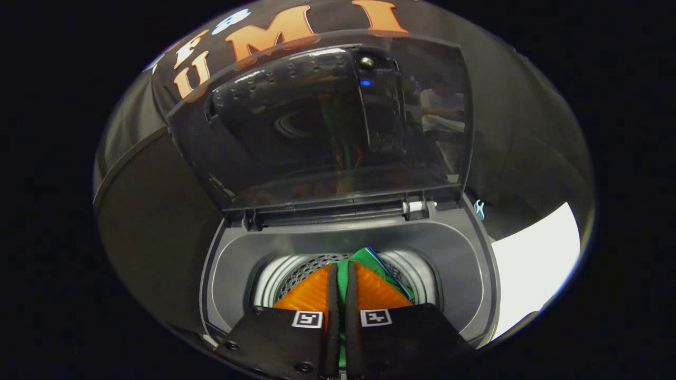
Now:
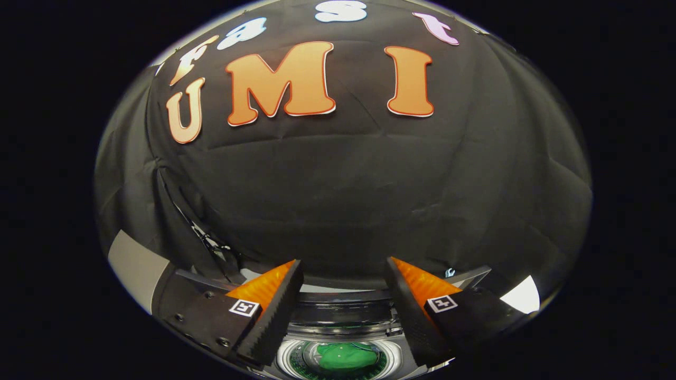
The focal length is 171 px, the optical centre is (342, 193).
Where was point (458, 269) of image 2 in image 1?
[485, 201]
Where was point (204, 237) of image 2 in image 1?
[222, 188]
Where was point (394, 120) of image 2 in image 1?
[376, 40]
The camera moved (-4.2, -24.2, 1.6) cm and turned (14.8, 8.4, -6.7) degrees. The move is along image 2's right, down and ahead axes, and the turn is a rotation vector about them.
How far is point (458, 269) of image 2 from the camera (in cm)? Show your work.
Same point in image 1: (485, 201)
Lens distortion: too large to triangulate
Depth ≈ 84.2 cm
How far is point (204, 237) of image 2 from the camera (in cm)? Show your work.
Same point in image 1: (222, 188)
Lens distortion: too large to triangulate
Depth ≈ 77.1 cm
